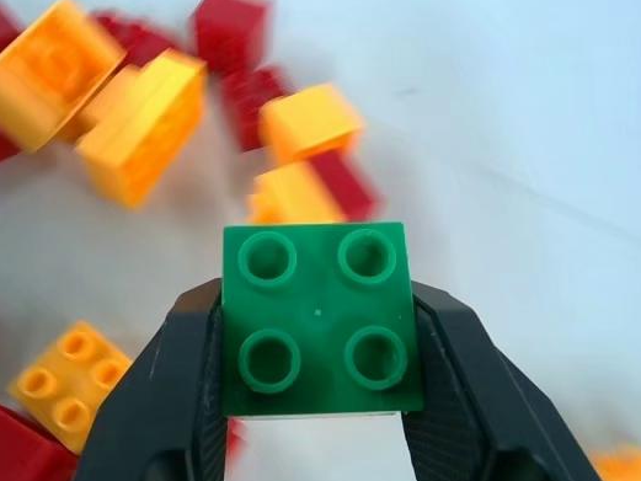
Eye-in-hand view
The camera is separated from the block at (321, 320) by 8.3 cm.
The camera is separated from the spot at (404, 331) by 8.3 cm.
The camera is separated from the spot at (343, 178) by 18.3 cm.
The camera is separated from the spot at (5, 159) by 19.8 cm.
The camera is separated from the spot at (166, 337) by 7.0 cm.
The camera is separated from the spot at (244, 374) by 7.7 cm.
